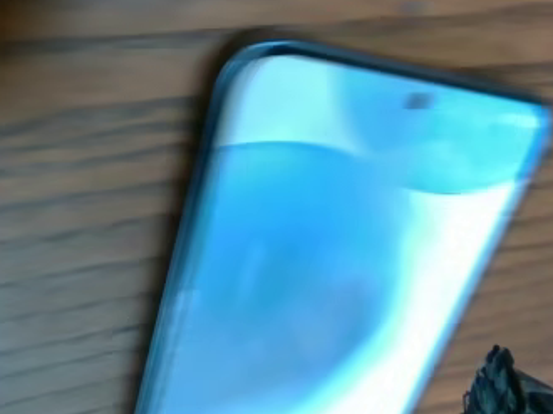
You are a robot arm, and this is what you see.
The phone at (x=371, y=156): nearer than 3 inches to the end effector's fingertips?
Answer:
yes
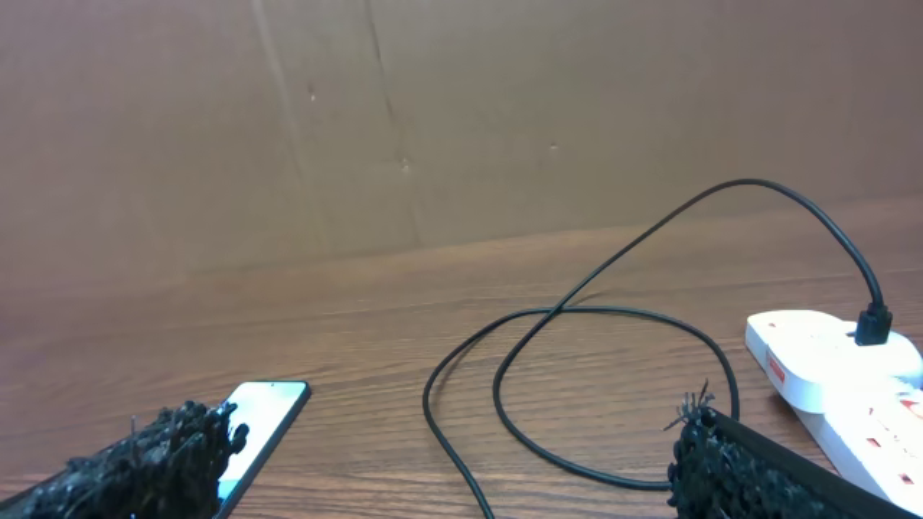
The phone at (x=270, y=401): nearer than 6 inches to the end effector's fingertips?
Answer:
no
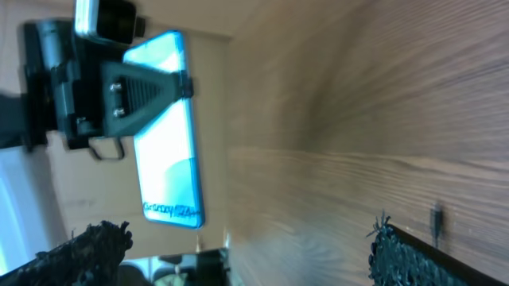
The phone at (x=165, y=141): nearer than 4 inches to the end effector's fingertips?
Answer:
no
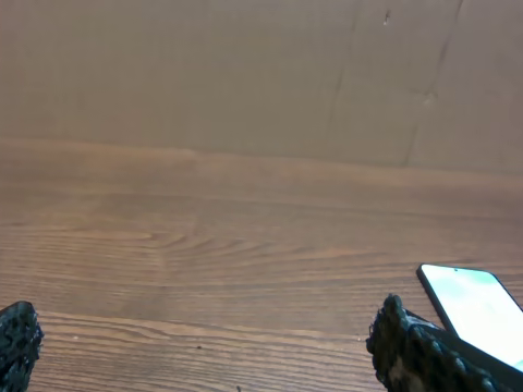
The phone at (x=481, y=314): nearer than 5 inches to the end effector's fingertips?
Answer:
no
